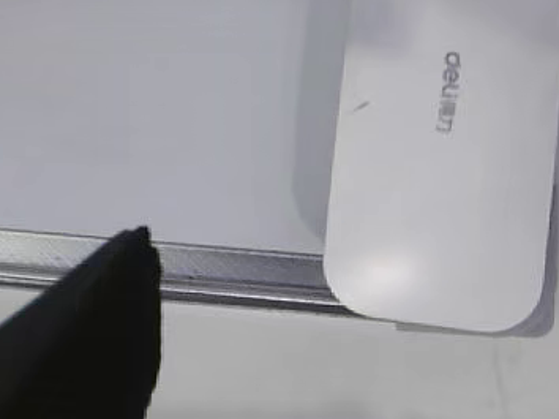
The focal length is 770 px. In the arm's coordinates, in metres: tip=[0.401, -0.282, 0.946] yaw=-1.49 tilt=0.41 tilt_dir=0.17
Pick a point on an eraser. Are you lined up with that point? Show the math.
Eraser: pixel (449, 101)
Where the gripper would land: (381, 198)
Error right in the picture ≈ 0.019 m
Error up in the picture ≈ 0.026 m
Picture right, in the arm's axes = (cos(yaw), sin(yaw)) = (cos(-1.49), sin(-1.49)) = (0.081, -0.997)
Picture up, in the arm's axes = (-sin(yaw), cos(yaw)) = (0.997, 0.081)
Move = error right × picture right + error up × picture up = 0.019 × (0.081, -0.997) + 0.026 × (0.997, 0.081) = (0.027, -0.017) m
Goal = tip + move = (0.401, -0.282) + (0.027, -0.017) = (0.428, -0.299) m
Length of the move = √(0.027² + (-0.017)²) = 0.032 m
Lined up (within 0.02 m)? 0.032 ≥ 0.02, so no
